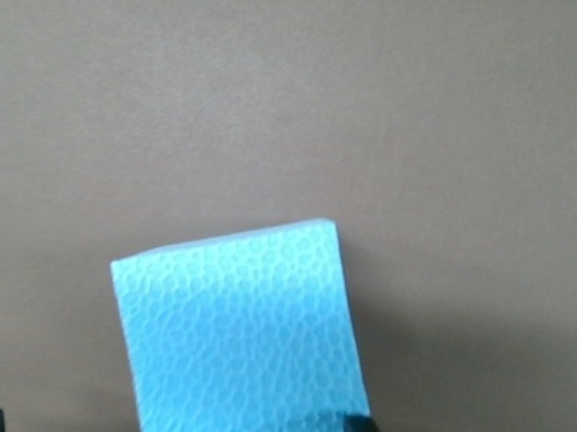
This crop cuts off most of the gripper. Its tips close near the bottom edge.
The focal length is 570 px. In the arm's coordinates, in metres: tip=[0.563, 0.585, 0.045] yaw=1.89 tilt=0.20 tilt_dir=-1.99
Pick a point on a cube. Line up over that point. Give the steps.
Cube: at (243, 355)
Spot straight below the gripper: (182, 419)
Error right in the picture ≈ 0.018 m
Error up in the picture ≈ 0.018 m
Picture right, in the arm's axes = (cos(yaw), sin(yaw)) = (cos(1.89), sin(1.89)) = (-0.314, 0.949)
Picture up, in the arm's axes = (-sin(yaw), cos(yaw)) = (-0.949, -0.314)
Move = error right × picture right + error up × picture up = 0.018 × (-0.314, 0.949) + 0.018 × (-0.949, -0.314) = (-0.023, 0.011) m
Goal = tip + move = (0.563, 0.585) + (-0.023, 0.011) = (0.540, 0.596) m
Length of the move = √((-0.023)² + 0.011²) = 0.025 m
Lined up before the move (within 0.02 m)? 0.025 ≥ 0.02, so no
